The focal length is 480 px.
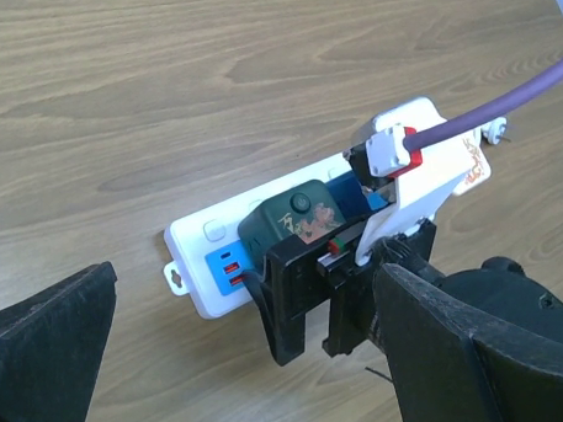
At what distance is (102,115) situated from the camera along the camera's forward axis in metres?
0.380

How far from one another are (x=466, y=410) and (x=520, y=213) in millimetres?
535

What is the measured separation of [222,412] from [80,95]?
0.891 ft

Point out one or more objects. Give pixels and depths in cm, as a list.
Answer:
- strip (205, 231): 36.1 cm
- green plug (297, 214): 32.9 cm

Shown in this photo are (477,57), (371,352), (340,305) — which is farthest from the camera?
(477,57)

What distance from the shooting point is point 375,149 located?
22.5cm

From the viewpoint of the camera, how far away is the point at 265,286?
31.6cm

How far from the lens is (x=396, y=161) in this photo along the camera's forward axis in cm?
21.6

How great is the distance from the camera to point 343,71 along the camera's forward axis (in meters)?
0.499

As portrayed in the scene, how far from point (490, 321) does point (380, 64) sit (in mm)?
468

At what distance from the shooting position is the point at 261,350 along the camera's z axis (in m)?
0.389

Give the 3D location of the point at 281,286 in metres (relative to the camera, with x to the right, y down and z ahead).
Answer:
(0.000, 0.040, 0.254)

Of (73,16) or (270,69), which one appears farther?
(270,69)

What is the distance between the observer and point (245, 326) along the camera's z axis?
388mm

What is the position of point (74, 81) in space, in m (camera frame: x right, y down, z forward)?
(-0.164, -0.103, 0.377)

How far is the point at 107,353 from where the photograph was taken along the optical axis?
13.33 inches

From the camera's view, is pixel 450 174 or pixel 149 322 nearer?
pixel 450 174

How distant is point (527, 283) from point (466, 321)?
3.65 inches
